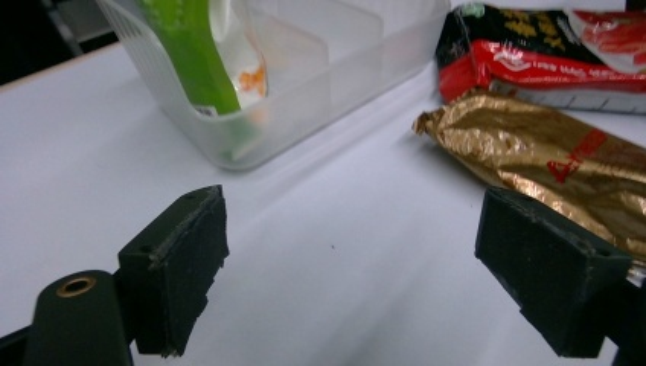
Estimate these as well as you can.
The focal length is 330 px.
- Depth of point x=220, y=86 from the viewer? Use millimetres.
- The depth is 183 mm.
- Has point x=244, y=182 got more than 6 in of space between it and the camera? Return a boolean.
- true
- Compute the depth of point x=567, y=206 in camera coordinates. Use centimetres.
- I'd say 17.0 cm.
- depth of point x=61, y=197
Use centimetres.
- That's 21.5 cm.
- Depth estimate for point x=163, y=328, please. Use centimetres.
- Close to 6.4 cm.
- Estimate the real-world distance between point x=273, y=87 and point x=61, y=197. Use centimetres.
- Looks like 16.8 cm.
